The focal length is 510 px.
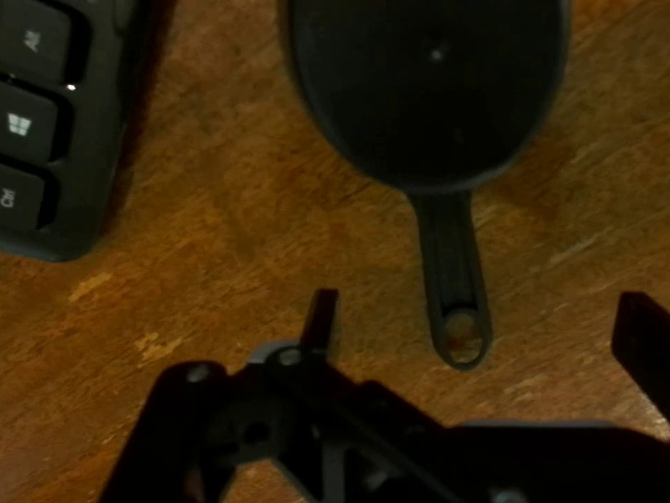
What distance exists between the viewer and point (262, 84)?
159mm

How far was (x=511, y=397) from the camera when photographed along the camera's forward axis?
0.215 metres

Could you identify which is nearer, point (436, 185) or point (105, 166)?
point (436, 185)

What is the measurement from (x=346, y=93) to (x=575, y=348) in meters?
0.148

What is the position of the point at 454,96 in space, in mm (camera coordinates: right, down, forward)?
(28, -36, 118)

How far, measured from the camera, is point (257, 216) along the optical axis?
18.0cm

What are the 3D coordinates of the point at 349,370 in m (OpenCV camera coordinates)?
(0.006, 0.049, 0.211)

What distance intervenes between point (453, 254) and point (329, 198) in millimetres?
48

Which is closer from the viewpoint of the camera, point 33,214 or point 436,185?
point 436,185

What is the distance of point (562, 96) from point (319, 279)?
0.339 feet

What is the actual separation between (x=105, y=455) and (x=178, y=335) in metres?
0.078

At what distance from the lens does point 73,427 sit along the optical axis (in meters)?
0.229

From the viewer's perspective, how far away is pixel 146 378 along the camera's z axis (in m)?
0.215

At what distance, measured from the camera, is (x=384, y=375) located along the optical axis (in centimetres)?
21.1

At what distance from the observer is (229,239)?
18.5 cm

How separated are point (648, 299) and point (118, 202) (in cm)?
17.0

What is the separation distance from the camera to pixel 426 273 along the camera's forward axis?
0.606 feet

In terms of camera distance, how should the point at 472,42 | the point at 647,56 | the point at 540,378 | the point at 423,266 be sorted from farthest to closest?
the point at 540,378 → the point at 423,266 → the point at 647,56 → the point at 472,42

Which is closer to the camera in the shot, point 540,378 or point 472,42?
point 472,42

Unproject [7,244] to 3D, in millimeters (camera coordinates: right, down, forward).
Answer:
(-102, -2, 171)

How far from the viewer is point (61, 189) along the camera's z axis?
0.163 m

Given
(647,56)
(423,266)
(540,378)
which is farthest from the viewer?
(540,378)
